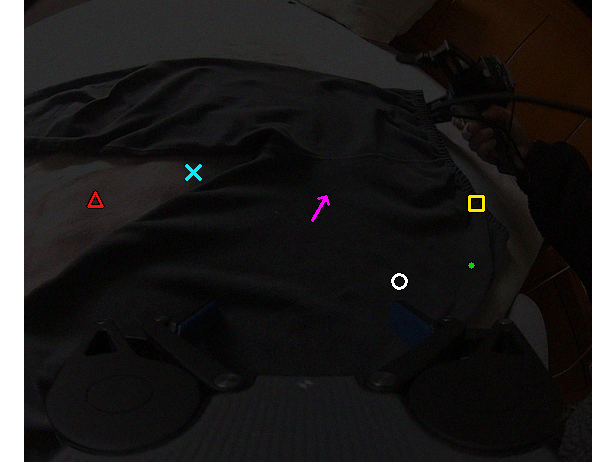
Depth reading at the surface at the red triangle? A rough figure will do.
153mm
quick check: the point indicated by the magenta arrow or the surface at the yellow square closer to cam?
the point indicated by the magenta arrow
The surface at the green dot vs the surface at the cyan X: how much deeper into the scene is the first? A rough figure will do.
45mm
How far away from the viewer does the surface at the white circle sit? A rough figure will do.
198mm
